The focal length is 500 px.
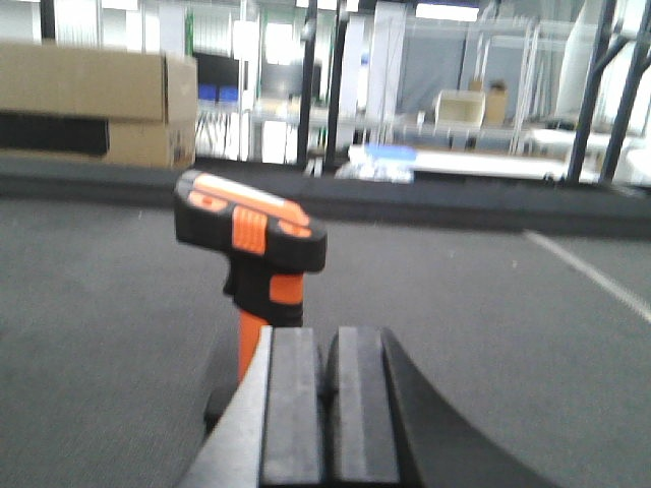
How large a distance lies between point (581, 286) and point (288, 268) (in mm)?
545

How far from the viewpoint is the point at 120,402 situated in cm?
39.3

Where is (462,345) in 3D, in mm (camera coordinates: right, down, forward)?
(139, 119, 519)

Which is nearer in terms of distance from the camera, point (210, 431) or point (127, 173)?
point (210, 431)

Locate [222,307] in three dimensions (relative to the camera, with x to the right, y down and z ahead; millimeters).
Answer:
(-118, 89, 568)

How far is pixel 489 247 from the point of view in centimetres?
86.3

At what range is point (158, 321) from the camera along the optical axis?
1.720 ft

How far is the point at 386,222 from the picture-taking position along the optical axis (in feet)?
3.21

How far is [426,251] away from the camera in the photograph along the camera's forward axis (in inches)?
32.06

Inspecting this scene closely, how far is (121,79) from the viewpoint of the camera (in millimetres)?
944

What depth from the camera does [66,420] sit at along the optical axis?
368 millimetres

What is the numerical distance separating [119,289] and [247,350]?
30.9 cm

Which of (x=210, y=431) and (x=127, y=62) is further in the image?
(x=127, y=62)

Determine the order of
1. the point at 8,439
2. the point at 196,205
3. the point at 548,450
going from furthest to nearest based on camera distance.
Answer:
the point at 548,450 → the point at 8,439 → the point at 196,205

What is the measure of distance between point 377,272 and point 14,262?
47.9 centimetres

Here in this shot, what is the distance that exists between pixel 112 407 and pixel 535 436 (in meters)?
0.32

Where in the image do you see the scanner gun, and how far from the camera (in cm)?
(249,228), 30.9 cm

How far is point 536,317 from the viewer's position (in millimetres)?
597
